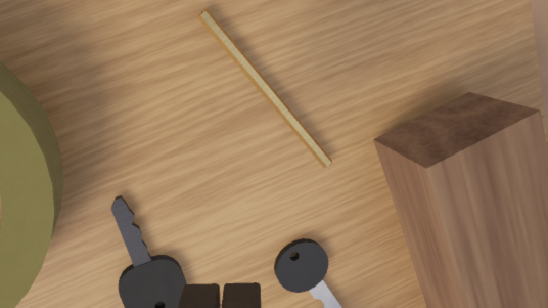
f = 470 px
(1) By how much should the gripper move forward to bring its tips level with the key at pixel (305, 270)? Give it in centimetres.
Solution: ~6.6 cm
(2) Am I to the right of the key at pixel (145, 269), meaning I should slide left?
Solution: yes
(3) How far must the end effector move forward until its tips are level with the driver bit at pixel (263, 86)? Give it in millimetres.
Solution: ~54 mm
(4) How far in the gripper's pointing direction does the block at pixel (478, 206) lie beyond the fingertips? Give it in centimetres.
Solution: ~4.5 cm
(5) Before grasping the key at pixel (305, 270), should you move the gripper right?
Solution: yes
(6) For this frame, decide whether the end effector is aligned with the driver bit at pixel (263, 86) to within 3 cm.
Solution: no
